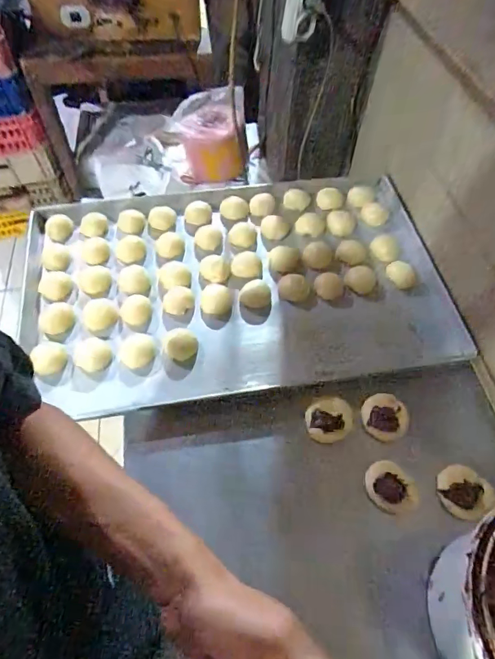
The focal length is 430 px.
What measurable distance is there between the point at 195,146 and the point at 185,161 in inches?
2.09

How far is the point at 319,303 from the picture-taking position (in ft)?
2.53

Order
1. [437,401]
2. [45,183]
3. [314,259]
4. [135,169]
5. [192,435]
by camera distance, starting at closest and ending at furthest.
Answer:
[192,435], [437,401], [314,259], [135,169], [45,183]

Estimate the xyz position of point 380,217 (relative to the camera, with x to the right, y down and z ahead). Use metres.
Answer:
(0.288, -0.243, 0.928)

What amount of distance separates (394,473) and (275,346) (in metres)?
0.26

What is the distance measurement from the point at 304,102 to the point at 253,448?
3.625 feet

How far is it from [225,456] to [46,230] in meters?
0.56

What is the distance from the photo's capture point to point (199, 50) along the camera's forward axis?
1555mm

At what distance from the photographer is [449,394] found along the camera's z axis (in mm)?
698

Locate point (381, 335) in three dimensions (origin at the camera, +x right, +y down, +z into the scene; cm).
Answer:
(22.8, 1.0, 73.4)

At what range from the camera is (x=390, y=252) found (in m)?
0.81

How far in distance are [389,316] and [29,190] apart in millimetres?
1679

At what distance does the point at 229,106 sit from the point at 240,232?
468 mm

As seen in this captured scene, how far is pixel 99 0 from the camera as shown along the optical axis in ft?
4.44

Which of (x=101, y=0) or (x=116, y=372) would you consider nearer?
(x=116, y=372)

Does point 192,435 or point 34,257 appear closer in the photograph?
point 192,435

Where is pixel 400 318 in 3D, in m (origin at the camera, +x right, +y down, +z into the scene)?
(0.267, -0.019, 0.751)

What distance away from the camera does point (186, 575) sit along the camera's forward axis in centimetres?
26.6

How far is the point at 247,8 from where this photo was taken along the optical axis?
108.3 centimetres

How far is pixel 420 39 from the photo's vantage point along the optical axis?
73.9 centimetres

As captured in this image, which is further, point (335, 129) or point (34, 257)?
point (335, 129)

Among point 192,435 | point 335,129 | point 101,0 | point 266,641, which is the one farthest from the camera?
point 101,0

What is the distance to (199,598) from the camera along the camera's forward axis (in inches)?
10.01
